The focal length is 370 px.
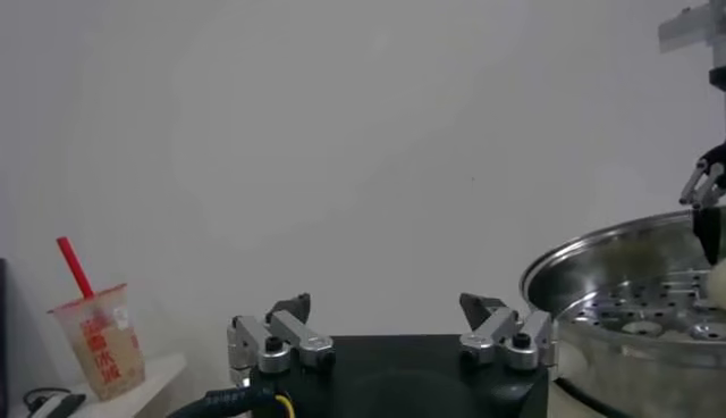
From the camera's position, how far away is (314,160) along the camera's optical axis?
608mm

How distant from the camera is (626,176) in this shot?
60.6 centimetres

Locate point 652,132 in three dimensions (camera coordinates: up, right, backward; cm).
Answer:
(13.0, 46.5, -59.9)

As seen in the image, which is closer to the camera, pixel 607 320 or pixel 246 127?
pixel 607 320

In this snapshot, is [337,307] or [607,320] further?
[337,307]

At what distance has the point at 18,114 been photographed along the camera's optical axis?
1.976 ft

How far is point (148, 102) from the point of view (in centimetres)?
60.1

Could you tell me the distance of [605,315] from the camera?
0.418 m

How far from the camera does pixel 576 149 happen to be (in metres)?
0.601

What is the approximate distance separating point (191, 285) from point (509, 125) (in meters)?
0.592

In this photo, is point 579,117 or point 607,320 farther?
point 579,117

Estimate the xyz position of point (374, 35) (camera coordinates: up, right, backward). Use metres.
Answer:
(0.278, 0.013, -0.586)

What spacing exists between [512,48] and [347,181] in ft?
1.099

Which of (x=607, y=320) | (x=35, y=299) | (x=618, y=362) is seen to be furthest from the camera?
(x=35, y=299)

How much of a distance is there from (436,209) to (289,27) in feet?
1.220

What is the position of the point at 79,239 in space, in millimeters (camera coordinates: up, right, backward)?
(-45, -485, -624)

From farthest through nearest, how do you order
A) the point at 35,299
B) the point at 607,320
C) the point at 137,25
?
the point at 35,299, the point at 137,25, the point at 607,320

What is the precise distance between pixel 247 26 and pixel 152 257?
1.345 feet

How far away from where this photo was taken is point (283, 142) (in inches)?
23.86

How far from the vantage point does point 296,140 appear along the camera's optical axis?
60.5 cm

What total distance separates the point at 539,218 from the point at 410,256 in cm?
22.2

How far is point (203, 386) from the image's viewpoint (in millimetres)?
643

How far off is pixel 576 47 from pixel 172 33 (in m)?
0.642
